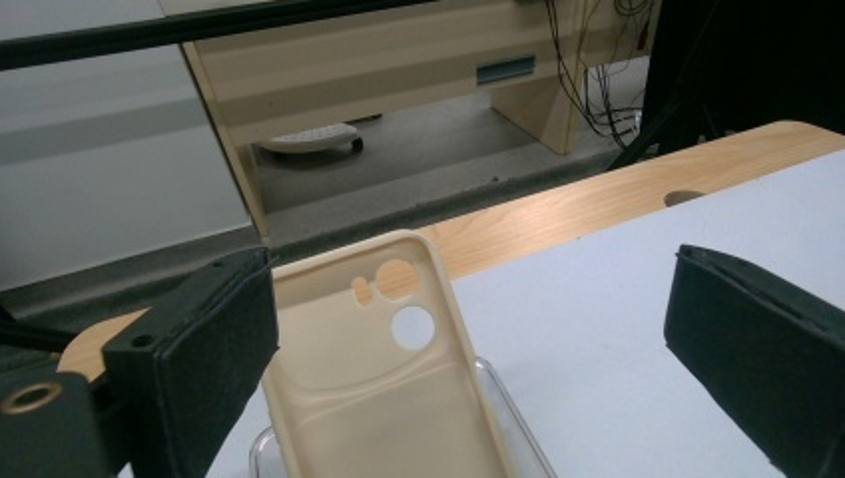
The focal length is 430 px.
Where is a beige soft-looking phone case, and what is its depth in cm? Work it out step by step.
Position in the image: (383, 413)
Edges: (270, 409), (470, 348)
Size in pixels = √((470 − 270)² + (409 − 348)²) = 209 px
Physical size ≈ 8.0 cm
Depth = focal length × physical size / size in pixels = 430 × 8.0 / 209 = 16.5 cm
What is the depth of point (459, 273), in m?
0.363
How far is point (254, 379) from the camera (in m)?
0.085
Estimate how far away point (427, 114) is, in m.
2.051
